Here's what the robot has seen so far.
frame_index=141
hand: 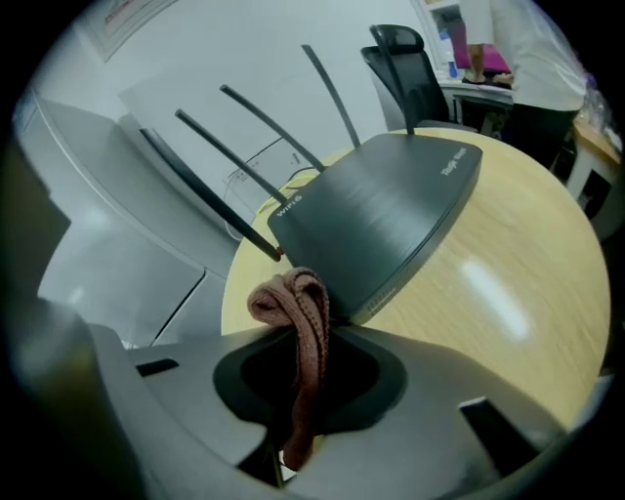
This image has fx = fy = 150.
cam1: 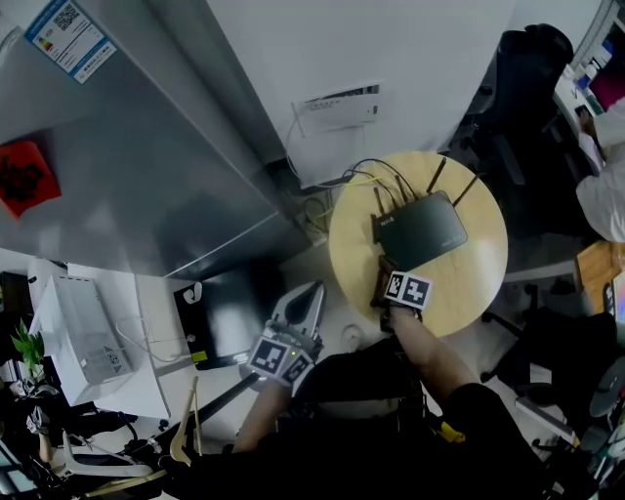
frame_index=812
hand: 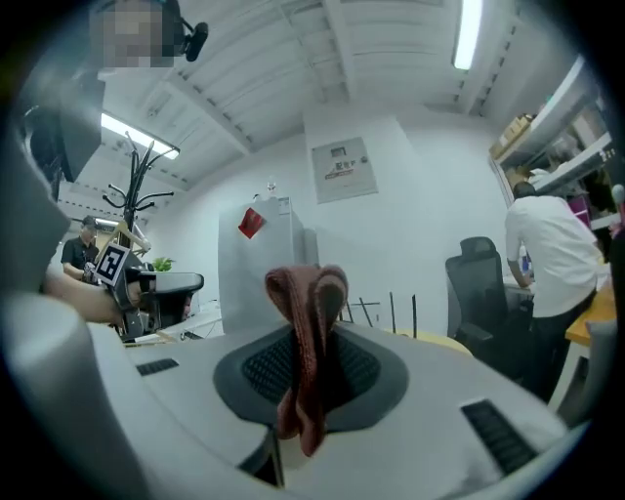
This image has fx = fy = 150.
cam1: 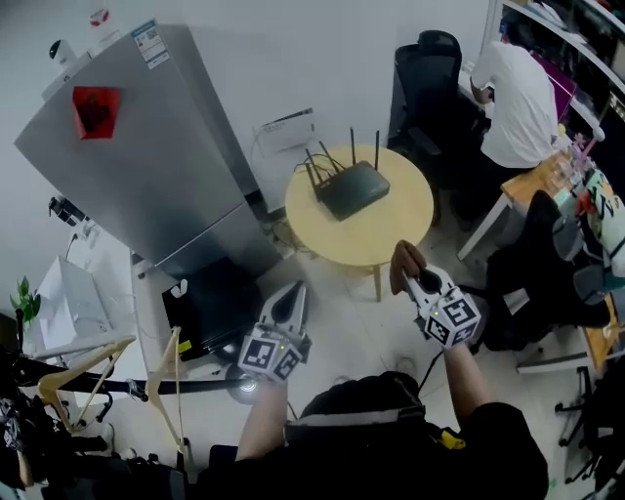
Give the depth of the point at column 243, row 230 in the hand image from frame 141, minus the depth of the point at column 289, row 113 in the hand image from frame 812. -128.1 centimetres
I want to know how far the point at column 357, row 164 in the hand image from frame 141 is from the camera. 17.3 centimetres
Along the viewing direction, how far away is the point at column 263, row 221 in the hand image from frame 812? 85.0 centimetres
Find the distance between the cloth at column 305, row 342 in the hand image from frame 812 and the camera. 8.5 centimetres
